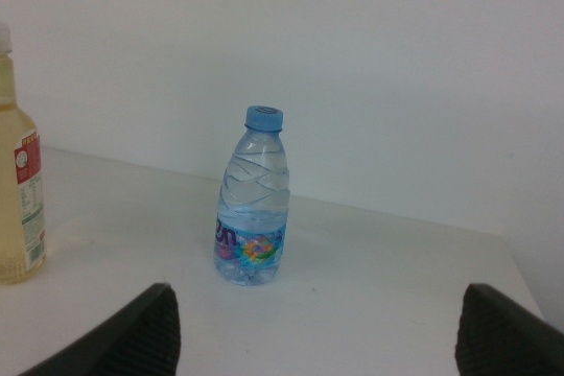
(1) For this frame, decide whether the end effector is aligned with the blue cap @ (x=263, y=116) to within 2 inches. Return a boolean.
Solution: True
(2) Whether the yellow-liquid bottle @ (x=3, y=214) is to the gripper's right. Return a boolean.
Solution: False
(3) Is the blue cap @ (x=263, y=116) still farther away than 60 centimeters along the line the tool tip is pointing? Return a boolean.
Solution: False
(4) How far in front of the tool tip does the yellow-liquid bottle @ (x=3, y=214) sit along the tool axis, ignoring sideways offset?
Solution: 247 millimeters
